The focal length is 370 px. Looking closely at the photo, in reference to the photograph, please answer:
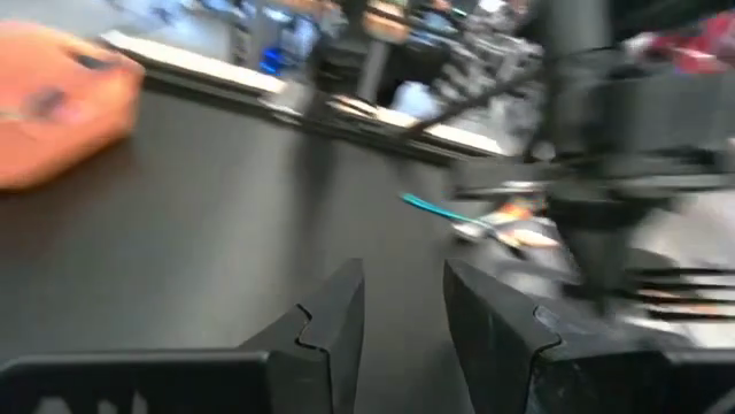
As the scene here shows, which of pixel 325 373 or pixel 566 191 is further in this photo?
pixel 566 191

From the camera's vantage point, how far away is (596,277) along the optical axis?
0.725ft

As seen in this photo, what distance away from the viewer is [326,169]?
1.684 feet

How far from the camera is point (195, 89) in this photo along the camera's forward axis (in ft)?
1.93

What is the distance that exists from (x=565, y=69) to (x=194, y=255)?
32.3 centimetres

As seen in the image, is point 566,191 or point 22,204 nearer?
point 566,191

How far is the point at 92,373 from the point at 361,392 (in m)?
0.27

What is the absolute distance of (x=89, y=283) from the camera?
0.930 ft

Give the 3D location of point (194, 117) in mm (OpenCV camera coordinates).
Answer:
(-250, -131, 523)

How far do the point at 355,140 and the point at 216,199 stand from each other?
10.74 inches

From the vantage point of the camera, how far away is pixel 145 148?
1.433 ft

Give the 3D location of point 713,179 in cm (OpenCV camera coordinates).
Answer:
(18.7, -1.7, 20.1)

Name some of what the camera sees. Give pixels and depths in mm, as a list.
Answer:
- teal handle (431,207): 509 mm

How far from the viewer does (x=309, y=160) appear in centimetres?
52.0

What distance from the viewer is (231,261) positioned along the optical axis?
33.8 cm

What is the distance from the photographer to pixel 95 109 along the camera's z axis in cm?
38.9

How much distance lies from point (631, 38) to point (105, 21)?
3.48 m

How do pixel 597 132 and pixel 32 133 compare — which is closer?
pixel 597 132
